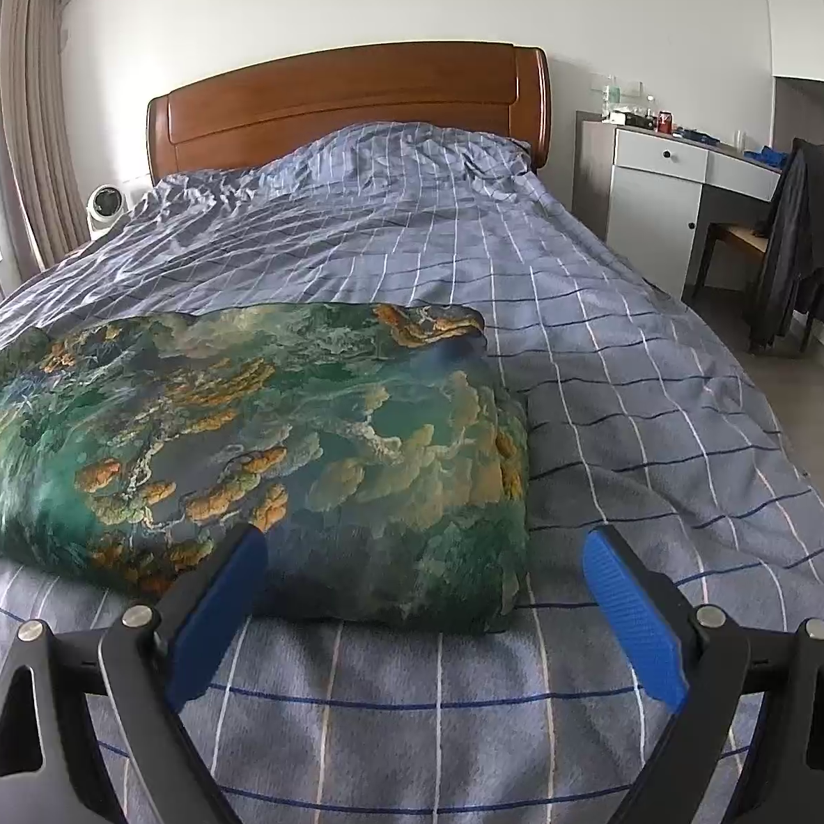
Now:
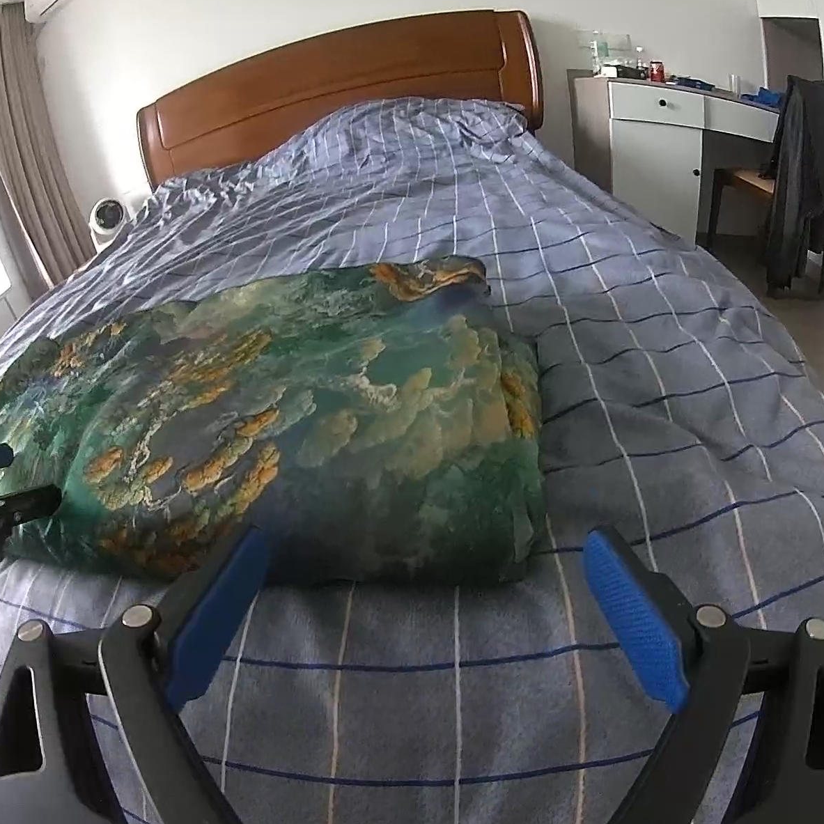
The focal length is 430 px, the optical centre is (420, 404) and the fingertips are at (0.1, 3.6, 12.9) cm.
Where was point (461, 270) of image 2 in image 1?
[462, 322]
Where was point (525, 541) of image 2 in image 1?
[511, 595]
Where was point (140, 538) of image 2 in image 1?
[136, 557]
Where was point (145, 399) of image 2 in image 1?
[144, 414]
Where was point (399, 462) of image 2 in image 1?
[403, 516]
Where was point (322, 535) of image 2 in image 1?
[325, 578]
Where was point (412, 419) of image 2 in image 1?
[415, 475]
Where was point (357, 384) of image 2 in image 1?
[363, 432]
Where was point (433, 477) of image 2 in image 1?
[433, 532]
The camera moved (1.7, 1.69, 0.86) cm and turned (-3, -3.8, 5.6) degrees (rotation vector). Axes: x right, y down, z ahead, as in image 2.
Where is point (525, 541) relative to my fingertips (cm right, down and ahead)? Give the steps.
Match in image 1: (511, 595)
Lens distortion: too large to triangulate
Estimated depth ≈ 17.3 cm
Right of the camera ≈ 4.5 cm
Down from the camera ≈ 5.8 cm
Offset = (right, down, depth) - fingertips = (4.5, 5.8, 17.3) - (0.1, 3.6, 12.9) = (4.4, 2.2, 4.4) cm
Between the fingers? no
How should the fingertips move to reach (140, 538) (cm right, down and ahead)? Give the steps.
Match in image 1: (136, 557)
Lens distortion: significant, but it mostly cancels in the depth
Without the rotation = (136, 557) rotated by (3, 3.8, -5.6) degrees = (194, 551)
Parallax in x = 194 - 140 = 54 px
Pixels from centre = 194 - 420 = -226 px
Depth = (focal length · move right - pixels from centre · move ahead) / parallax = (430 · 1.7 - (-226) · 0.86) / 54 = (731 - (-194.36)) / 54 = 925.36 / 54 = 17.1 cm
Right of the camera ≈ -13.8 cm
Down from the camera ≈ 6.6 cm
Offset = (right, down, depth) - fingertips = (-13.8, 6.6, 17.1) - (0.1, 3.6, 12.9) = (-13.9, 3.0, 4.2) cm
Between the fingers? no
